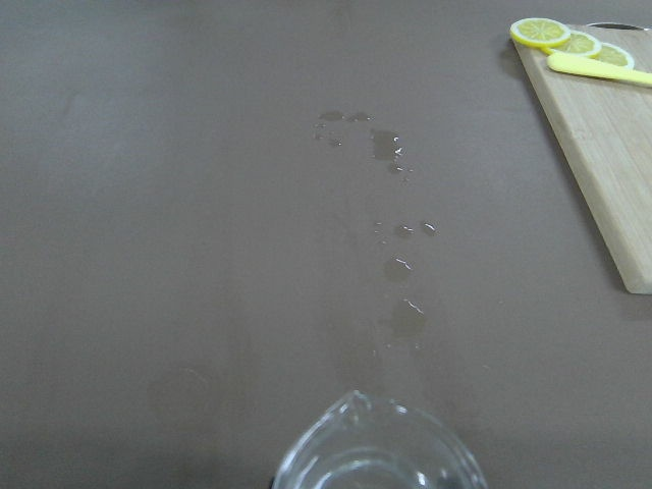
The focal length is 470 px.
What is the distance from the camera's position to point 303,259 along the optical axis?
0.316 metres

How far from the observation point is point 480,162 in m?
0.384

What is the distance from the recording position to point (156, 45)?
0.470 m

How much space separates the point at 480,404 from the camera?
261 mm

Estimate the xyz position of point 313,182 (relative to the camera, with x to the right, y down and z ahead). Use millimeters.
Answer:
(-11, -46, 361)

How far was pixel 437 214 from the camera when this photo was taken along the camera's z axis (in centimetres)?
34.7

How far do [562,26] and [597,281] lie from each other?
30.0cm

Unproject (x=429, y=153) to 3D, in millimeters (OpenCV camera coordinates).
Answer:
(84, -74, 388)

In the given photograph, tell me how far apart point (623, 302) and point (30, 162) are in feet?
1.430

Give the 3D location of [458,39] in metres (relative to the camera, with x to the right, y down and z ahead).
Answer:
(0.141, -0.219, 0.505)

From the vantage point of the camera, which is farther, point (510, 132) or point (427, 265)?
point (510, 132)

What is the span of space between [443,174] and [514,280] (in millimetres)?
105

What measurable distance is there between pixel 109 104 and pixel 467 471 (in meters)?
0.389

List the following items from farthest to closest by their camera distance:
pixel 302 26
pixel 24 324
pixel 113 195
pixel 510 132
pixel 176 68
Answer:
pixel 302 26 > pixel 176 68 > pixel 510 132 > pixel 113 195 > pixel 24 324

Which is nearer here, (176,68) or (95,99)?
(95,99)

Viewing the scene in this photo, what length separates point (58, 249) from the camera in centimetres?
31.1

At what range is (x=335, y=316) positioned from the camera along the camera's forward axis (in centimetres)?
29.0

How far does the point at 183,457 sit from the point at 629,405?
24.4 centimetres

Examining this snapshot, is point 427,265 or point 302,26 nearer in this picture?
point 427,265

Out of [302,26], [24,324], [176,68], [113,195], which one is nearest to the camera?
[24,324]

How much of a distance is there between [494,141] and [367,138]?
10.9 cm

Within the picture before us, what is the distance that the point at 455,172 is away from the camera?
376 millimetres

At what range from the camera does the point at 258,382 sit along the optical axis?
262 millimetres
